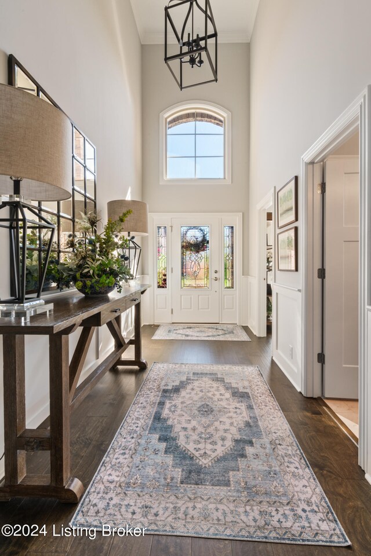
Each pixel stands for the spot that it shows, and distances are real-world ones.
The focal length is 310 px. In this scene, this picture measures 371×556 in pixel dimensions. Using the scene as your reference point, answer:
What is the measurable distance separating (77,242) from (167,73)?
5.12 meters

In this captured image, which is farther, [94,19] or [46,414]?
[94,19]

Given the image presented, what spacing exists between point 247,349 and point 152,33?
5.91 meters

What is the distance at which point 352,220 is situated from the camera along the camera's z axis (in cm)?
258

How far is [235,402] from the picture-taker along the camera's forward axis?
250 centimetres

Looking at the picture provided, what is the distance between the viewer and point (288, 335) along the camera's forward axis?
10.4ft

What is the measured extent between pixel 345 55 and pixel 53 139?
1.88m

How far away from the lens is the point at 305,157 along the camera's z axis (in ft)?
8.65

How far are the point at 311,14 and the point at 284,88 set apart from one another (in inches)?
33.0

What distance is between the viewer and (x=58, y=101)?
7.90 feet

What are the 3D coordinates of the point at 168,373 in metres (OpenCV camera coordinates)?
(-0.18, 0.99, 3.18)

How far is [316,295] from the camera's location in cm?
264

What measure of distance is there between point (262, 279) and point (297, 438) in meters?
3.25

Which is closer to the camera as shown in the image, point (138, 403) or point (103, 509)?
point (103, 509)

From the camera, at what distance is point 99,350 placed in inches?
131

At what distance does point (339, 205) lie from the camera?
2.59 meters

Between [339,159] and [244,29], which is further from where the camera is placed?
[244,29]

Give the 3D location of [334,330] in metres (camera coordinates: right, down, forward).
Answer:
(1.26, 0.45, 2.61)

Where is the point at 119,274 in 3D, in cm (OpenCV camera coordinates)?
(-48, -3, 225)

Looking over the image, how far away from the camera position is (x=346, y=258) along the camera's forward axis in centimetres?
259

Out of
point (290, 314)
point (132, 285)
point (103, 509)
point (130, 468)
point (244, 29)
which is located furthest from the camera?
point (244, 29)

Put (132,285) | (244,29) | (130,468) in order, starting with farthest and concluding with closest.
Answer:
(244,29) > (132,285) > (130,468)

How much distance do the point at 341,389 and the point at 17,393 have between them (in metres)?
2.45
